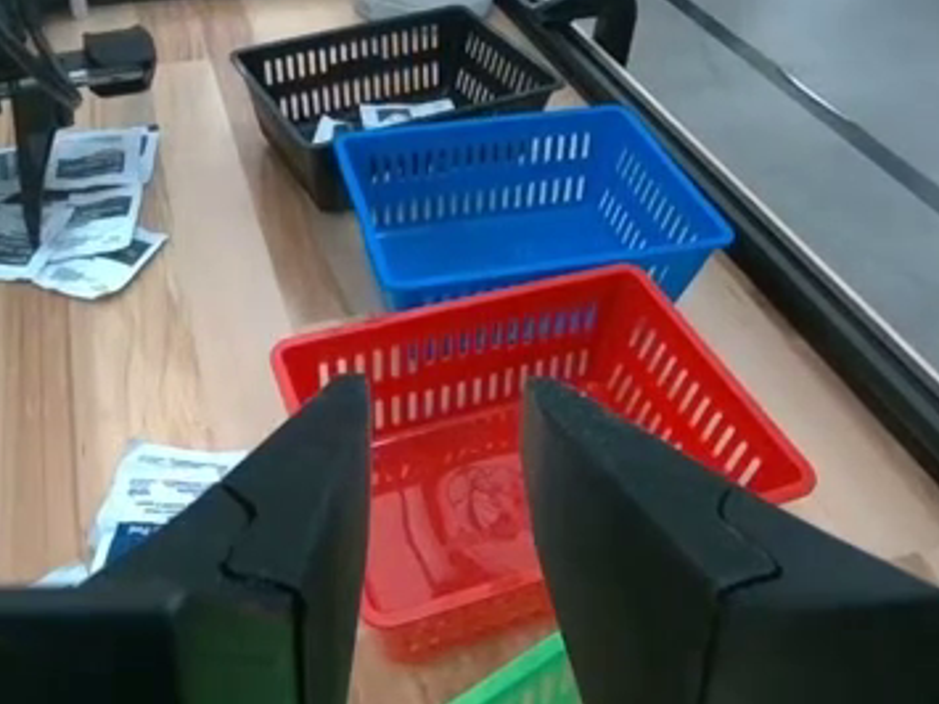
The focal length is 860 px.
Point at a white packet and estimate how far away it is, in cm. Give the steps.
Pixel: (91, 276)
Opposite edges: (53, 290), (158, 248)
Size in pixels = √((158 − 53)² + (290 − 248)²) = 113 px
Physical size ≈ 5.4 cm
Depth = focal length × physical size / size in pixels = 860 × 5.4 / 113 = 41.1 cm
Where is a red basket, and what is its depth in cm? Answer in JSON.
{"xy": [585, 329], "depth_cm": 34.9}
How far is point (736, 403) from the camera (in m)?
0.290
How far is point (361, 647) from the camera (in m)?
0.279
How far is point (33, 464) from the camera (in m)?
0.334
